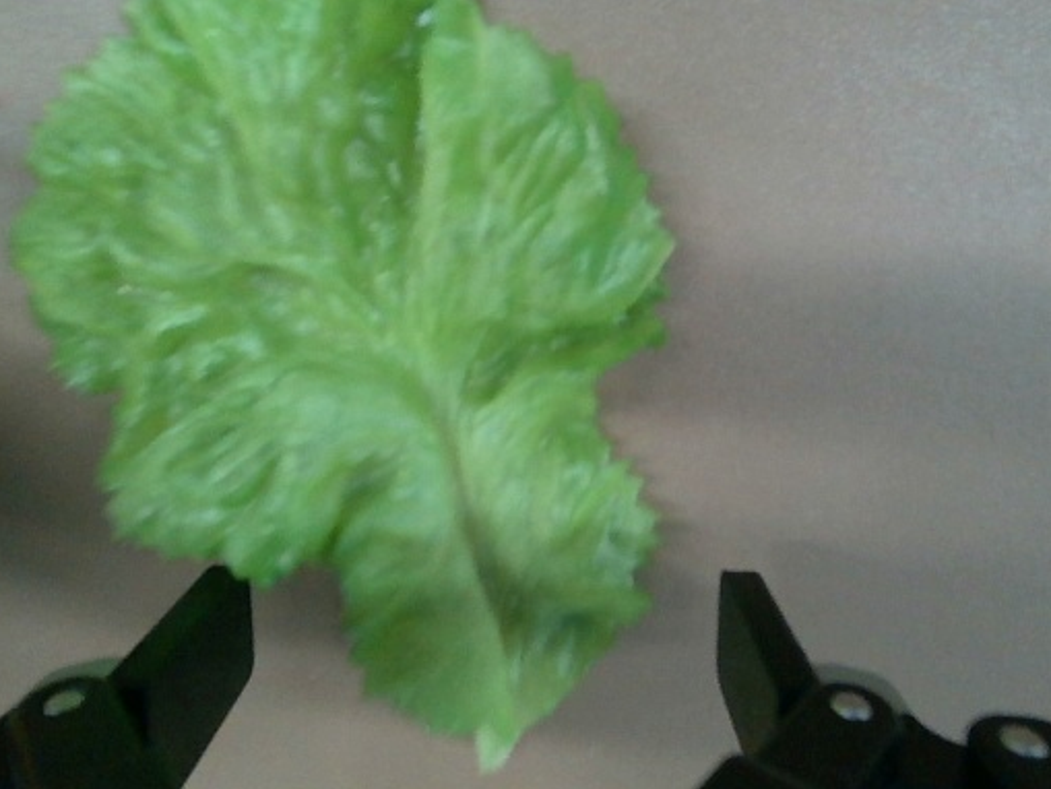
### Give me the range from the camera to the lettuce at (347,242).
Estimated at 5.7 in.

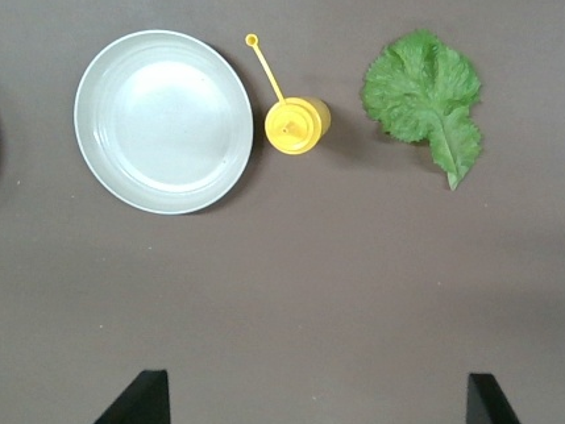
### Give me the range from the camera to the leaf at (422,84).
Estimated at 21.3 in.

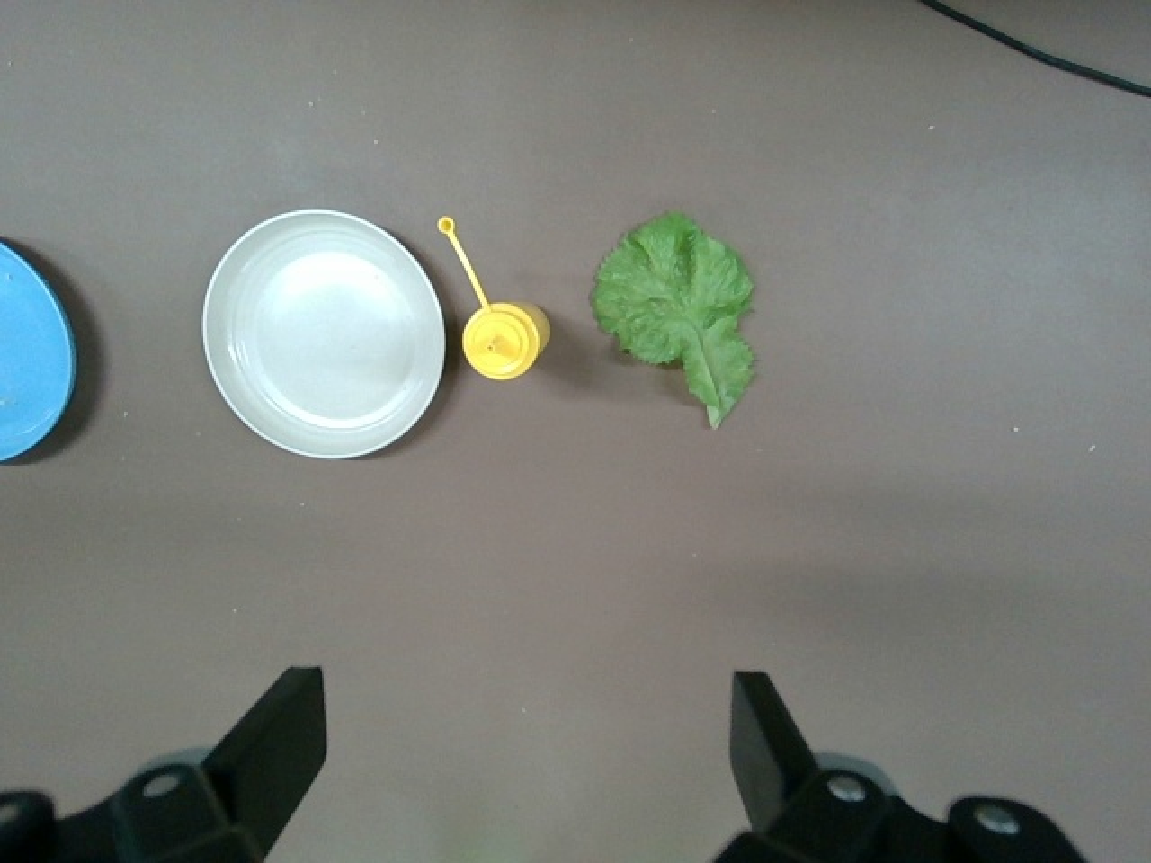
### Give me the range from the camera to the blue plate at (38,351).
Estimated at 22.7 in.

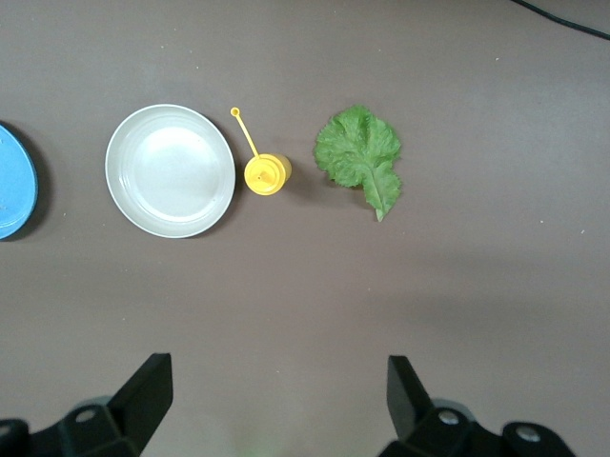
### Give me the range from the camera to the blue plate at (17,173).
Estimated at 22.4 in.

